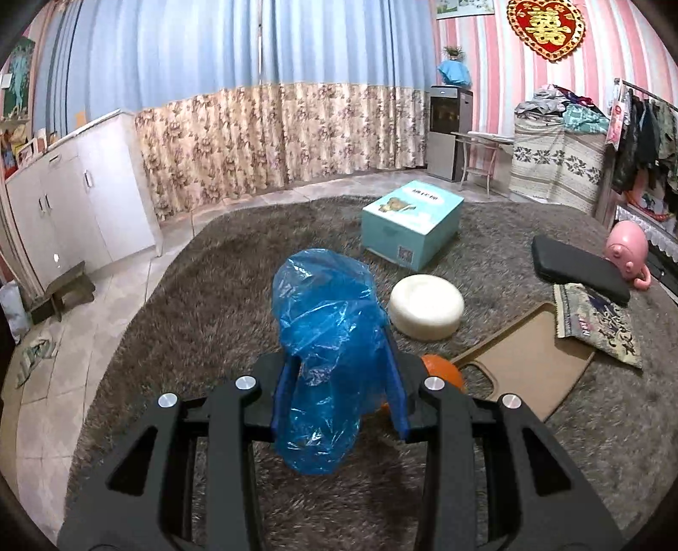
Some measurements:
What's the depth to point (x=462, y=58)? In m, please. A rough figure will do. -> About 1.85 m
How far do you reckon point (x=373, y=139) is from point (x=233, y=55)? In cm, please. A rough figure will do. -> About 157 cm
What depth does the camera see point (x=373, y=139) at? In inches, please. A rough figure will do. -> About 94 in
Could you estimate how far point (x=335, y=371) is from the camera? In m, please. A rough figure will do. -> About 0.09 m
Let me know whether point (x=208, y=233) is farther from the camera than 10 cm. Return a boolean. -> True
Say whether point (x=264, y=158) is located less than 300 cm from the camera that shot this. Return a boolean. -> True
